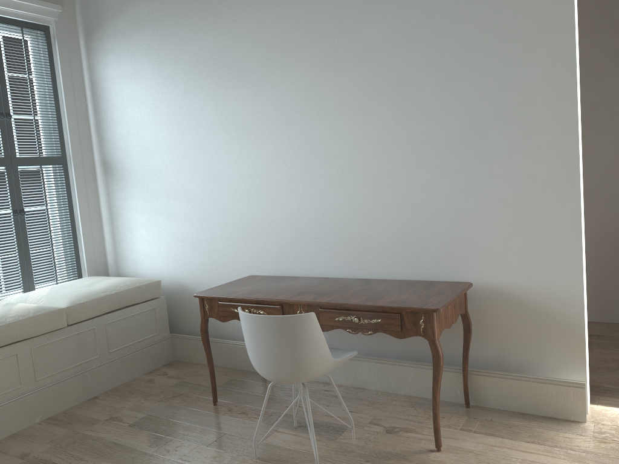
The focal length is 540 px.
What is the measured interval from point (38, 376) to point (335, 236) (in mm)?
1906

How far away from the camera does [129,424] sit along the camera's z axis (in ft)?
9.66

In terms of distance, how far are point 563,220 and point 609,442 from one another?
101cm

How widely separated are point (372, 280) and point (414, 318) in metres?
0.64

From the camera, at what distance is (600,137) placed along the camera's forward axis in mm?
3840

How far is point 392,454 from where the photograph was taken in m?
2.41

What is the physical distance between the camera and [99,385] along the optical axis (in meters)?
3.43

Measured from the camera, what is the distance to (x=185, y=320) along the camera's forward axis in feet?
13.1

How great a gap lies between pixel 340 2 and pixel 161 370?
269 centimetres

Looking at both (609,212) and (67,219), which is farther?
(67,219)

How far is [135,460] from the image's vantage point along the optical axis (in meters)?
2.55

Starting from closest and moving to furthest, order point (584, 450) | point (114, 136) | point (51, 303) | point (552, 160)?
point (584, 450), point (552, 160), point (51, 303), point (114, 136)

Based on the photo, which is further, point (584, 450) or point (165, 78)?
point (165, 78)

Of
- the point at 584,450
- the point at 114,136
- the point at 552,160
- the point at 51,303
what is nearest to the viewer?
the point at 584,450

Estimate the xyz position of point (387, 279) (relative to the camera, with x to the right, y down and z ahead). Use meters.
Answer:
(0.43, 0.26, 2.97)

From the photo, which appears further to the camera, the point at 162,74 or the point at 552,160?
the point at 162,74

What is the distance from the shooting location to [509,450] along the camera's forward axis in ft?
7.72

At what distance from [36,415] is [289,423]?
1.49 metres

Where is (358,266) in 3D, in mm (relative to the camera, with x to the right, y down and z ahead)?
(288, 205, 3169)

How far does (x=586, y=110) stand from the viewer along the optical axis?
12.7ft

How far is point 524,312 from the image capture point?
2.71 meters

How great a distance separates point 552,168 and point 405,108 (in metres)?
0.81

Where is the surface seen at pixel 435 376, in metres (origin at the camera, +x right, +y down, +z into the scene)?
(0.55, 0.63, 2.34)
